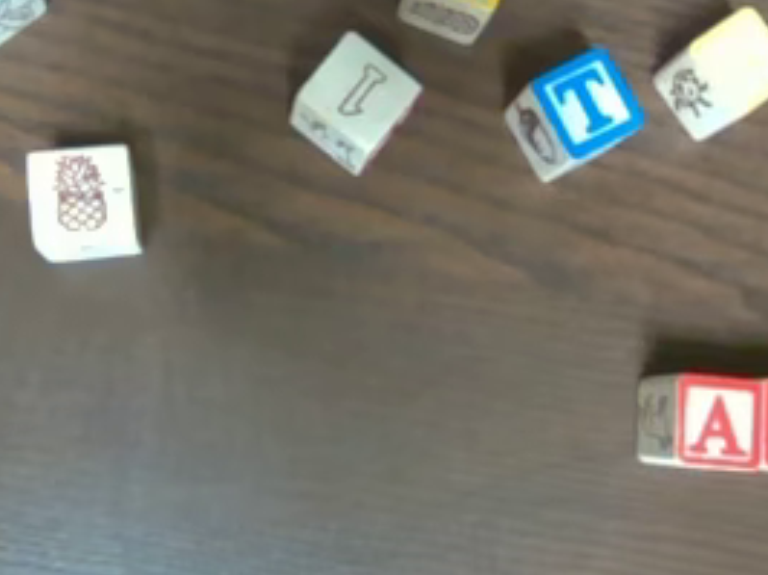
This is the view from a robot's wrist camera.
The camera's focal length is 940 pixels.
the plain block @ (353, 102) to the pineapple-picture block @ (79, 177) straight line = 88 millimetres
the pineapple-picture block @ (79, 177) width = 32 millimetres
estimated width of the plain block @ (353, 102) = 29 millimetres
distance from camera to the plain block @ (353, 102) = 298 millimetres
